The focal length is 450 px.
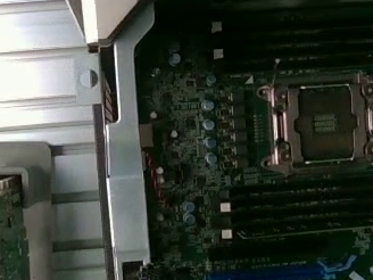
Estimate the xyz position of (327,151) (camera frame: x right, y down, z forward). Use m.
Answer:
(0.110, 0.010, 0.363)

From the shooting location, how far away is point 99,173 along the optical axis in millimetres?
345

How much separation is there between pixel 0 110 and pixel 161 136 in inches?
5.27

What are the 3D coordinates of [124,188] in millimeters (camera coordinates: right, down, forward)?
(-28, 22, 200)

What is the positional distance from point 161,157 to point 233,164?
56 millimetres

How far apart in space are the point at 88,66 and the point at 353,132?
23.5 cm

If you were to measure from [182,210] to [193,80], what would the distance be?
102mm

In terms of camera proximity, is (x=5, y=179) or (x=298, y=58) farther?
(x=298, y=58)

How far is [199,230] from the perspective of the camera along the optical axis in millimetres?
354

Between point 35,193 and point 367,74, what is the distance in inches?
10.90

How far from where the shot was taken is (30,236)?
0.35m

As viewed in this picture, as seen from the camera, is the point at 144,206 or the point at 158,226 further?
the point at 158,226

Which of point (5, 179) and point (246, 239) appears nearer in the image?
point (5, 179)

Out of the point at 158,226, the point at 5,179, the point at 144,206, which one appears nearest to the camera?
the point at 144,206

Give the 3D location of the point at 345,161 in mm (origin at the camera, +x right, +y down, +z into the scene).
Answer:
(124, 17, 365)

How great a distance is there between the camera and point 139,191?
20.0 centimetres

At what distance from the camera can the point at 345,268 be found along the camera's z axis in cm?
36.7

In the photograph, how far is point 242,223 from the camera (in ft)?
1.15

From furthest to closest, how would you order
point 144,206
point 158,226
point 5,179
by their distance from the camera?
point 158,226, point 5,179, point 144,206

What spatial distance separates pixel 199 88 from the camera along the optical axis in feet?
1.16

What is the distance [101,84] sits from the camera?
0.703 ft

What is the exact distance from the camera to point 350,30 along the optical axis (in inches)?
14.36

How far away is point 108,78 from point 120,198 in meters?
0.06
